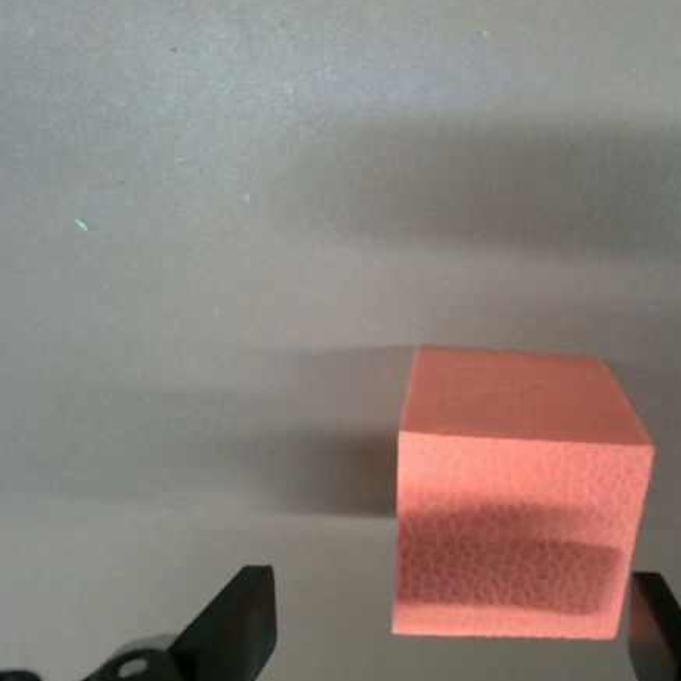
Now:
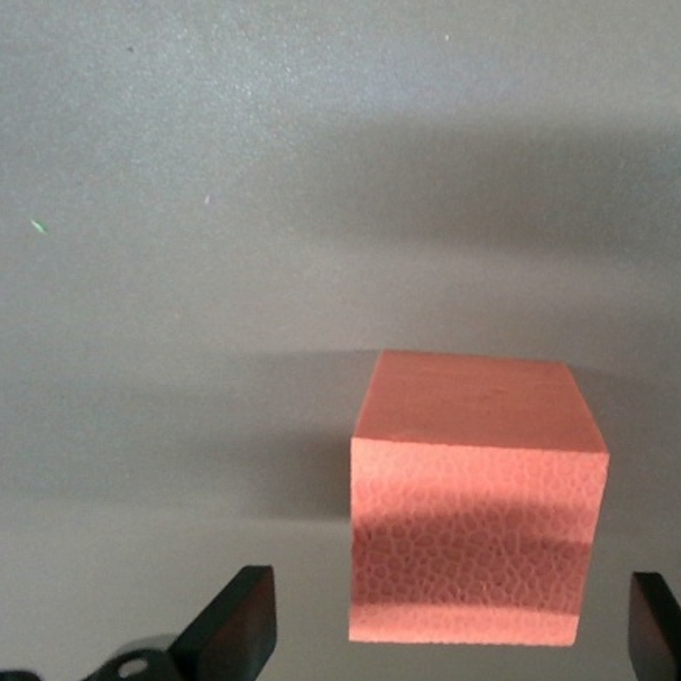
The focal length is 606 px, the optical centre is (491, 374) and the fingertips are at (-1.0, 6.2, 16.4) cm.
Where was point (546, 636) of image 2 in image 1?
[587, 629]
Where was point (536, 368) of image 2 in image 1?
[574, 363]
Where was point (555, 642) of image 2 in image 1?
[596, 636]
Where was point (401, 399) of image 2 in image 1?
[443, 394]
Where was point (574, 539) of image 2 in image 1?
[618, 532]
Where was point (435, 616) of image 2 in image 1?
[478, 609]
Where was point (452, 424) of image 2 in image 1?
[496, 418]
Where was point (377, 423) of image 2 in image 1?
[422, 416]
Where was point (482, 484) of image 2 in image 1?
[528, 476]
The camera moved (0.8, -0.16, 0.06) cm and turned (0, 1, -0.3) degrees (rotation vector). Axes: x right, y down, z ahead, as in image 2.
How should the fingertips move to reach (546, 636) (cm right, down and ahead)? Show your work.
Match in image 1: (587, 629)
Lens distortion: small
Corrected for the turn = (587, 629) rotated by (0, -1, 0.3) degrees = (575, 629)
Parallax in x = 575 - 546 = 29 px
Pixels from centre = 575 - 491 = 84 px
Depth = (focal length · move right - pixels from centre · move ahead) / parallax = (606 · 0.8 - 84 · 0.06) / 29 = (484.8 - 5.04) / 29 = 479.76 / 29 = 16.5 cm
Right of the camera = (x - centre x) · depth / focal length = (546 - 491) · 16.5 / 606 = 1.5 cm
Down from the camera = (y - centre y) · depth / focal length = (636 - 374) · 16.5 / 606 = 7.1 cm
From the fingertips = (right, down, depth) - fingertips = (1.5, 7.1, 16.5) - (-1.0, 6.2, 16.4) = (2.5, 0.9, 0.1) cm
Is that point where the fingertips would close? maybe
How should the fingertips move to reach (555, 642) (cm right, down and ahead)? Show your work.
Match in image 1: (596, 636)
Lens distortion: small
Corrected for the turn = (596, 636) rotated by (0, -1, 0.3) degrees = (584, 636)
Parallax in x = 584 - 555 = 29 px
Pixels from centre = 584 - 491 = 93 px
Depth = (focal length · move right - pixels from centre · move ahead) / parallax = (606 · 0.8 - 93 · 0.06) / 29 = (484.8 - 5.58) / 29 = 479.22 / 29 = 16.5 cm
Right of the camera = (x - centre x) · depth / focal length = (555 - 491) · 16.5 / 606 = 1.7 cm
Down from the camera = (y - centre y) · depth / focal length = (642 - 374) · 16.5 / 606 = 7.3 cm
From the fingertips = (right, down, depth) - fingertips = (1.7, 7.3, 16.5) - (-1.0, 6.2, 16.4) = (2.7, 1.1, 0.1) cm
Is that point where the fingertips would close? maybe
